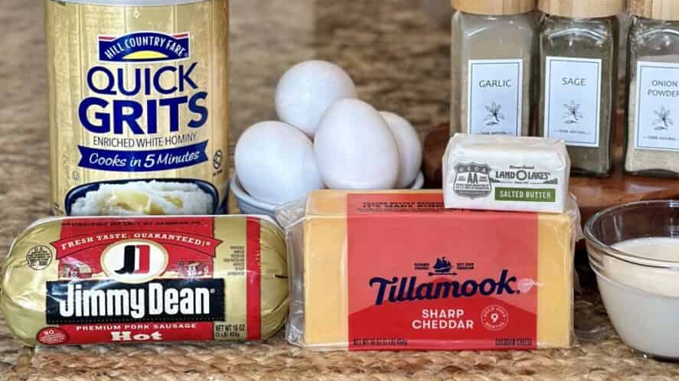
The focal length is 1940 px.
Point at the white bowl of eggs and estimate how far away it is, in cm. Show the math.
Position in the image: (322, 143)
Endpoints: (234, 157), (413, 129)
Apparent size = sqrt((413 - 234)**2 + (157 - 129)**2) = 181 px
Actual size ~ 9.7 cm
Depth = focal length * actual size / apparent size = 1940 * 9.7 / 181 = 104.0 cm
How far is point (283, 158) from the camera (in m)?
1.036
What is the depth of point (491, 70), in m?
1.071
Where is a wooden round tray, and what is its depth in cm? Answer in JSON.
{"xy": [611, 183], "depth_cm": 107.0}
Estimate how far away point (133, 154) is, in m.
1.000
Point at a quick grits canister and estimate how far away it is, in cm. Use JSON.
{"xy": [136, 83], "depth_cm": 98.9}
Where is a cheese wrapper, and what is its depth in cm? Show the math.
Position in the image: (426, 275)
Endpoints: (289, 265), (572, 281)
Apparent size = sqrt((572 - 289)**2 + (281 - 265)**2) = 283 px
Actual size ~ 14.1 cm
Depth = focal length * actual size / apparent size = 1940 * 14.1 / 283 = 96.7 cm
